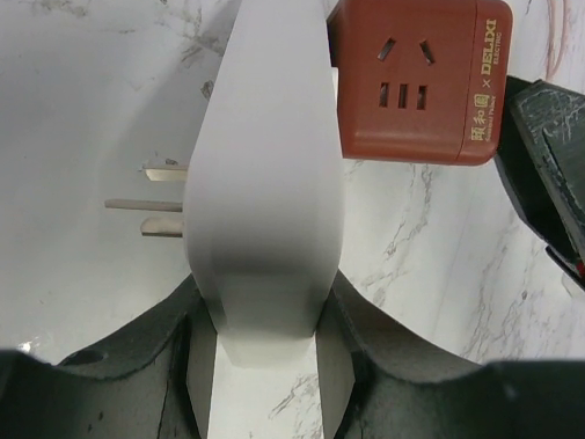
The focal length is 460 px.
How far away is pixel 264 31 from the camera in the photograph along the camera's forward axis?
141 millimetres

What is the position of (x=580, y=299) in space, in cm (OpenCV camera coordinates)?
(37.1, 10.3, 59.7)

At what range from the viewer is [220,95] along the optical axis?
11.0 centimetres

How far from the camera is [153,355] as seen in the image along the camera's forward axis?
7.3 cm

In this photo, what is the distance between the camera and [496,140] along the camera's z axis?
15.6 centimetres

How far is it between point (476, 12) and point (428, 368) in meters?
0.13

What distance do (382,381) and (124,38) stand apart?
14.5 centimetres

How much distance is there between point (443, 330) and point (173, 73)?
0.28 m

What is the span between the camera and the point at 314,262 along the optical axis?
3.62 inches

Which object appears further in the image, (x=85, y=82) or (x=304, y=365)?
(x=304, y=365)

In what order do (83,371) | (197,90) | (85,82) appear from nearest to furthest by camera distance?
(83,371)
(85,82)
(197,90)

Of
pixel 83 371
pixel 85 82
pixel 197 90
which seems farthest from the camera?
pixel 197 90

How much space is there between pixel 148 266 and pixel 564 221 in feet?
0.50

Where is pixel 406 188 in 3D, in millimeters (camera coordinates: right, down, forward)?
(71, -20, 287)

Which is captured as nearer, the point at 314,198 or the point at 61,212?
the point at 314,198

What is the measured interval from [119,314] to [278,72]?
10.7 centimetres

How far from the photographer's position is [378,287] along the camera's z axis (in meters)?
0.28

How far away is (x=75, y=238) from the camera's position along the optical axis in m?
0.15

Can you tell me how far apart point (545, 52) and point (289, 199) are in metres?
0.42

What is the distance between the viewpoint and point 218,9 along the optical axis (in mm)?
179

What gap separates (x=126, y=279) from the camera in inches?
6.60

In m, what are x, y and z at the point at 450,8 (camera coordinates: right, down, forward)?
(0.051, -0.068, 0.148)

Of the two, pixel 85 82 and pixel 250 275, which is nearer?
pixel 250 275
